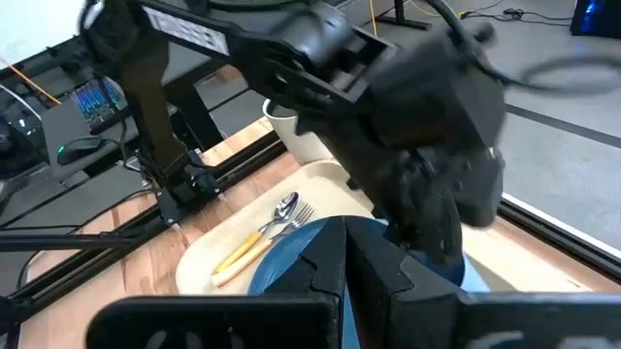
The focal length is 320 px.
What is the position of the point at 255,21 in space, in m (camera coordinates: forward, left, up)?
(0.245, 0.047, 0.121)

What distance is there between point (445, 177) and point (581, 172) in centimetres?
161.7

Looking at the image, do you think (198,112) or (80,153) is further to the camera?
(198,112)

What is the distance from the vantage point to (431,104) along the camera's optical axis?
0.21 meters

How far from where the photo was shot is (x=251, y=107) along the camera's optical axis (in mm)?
2751

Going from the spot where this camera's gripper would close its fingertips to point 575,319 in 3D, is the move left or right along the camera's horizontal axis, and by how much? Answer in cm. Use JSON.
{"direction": "right", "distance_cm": 1.8}

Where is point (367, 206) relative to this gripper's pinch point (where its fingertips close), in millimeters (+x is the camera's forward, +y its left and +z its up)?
(426, -77, -35)

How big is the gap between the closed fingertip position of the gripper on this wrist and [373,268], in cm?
4.1

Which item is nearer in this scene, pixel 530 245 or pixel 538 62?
pixel 530 245

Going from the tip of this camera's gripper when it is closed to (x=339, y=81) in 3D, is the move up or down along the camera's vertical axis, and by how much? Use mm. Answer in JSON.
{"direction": "up", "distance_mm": 90}

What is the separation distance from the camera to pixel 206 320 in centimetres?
3.4

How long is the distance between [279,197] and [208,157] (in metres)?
0.28

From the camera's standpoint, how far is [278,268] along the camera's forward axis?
1.484ft

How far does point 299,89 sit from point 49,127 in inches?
46.07

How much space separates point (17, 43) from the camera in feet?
7.59

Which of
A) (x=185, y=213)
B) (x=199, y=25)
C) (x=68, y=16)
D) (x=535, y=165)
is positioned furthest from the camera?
(x=68, y=16)

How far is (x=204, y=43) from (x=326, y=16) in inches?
4.45

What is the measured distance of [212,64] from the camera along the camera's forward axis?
927mm

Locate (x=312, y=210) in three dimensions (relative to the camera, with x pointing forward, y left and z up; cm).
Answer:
(56.4, 0.6, -6.4)

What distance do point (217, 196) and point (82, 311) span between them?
30.4 cm

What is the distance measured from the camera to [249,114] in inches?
104.80

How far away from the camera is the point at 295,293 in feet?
0.19

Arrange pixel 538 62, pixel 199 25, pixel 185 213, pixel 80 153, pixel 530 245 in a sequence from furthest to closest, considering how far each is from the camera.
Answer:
pixel 538 62, pixel 80 153, pixel 185 213, pixel 530 245, pixel 199 25

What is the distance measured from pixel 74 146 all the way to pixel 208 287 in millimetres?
604

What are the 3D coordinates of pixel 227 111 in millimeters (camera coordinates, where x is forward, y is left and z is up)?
(2801, 791, 567)

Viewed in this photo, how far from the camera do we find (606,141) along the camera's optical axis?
1503mm

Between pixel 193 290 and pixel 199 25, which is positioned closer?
pixel 199 25
